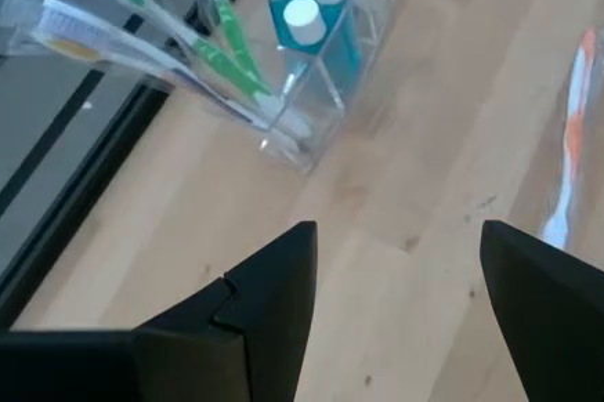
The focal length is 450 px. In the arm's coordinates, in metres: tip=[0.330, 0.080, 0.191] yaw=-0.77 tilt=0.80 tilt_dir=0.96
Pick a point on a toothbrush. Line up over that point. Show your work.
Toothbrush: pixel (571, 131)
Spot straight below the gripper: (424, 315)
Offset right in the picture ~ 0.109 m
Offset up in the picture ~ 0.117 m
Picture right, in the arm's axes = (cos(yaw), sin(yaw)) = (cos(-0.77), sin(-0.77)) = (0.718, -0.696)
Picture up, in the arm's axes = (-sin(yaw), cos(yaw)) = (0.696, 0.718)
Move = offset right * picture right + offset up * picture up = 0.109 * (0.718, -0.696) + 0.117 * (0.696, 0.718) = (0.160, 0.008) m
New position = tip + move = (0.330, 0.080) + (0.160, 0.008) = (0.490, 0.088) m
Distance to move = sqrt(0.160**2 + 0.008**2) = 0.160 m
Lined up before moving (within 0.02 m)? 0.160 >= 0.02, so no
